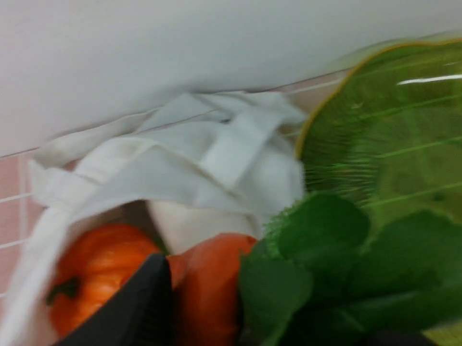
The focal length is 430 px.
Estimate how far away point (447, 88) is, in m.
0.369
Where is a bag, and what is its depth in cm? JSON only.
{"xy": [203, 162], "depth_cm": 24.5}
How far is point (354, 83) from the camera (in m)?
0.357
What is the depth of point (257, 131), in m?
0.250
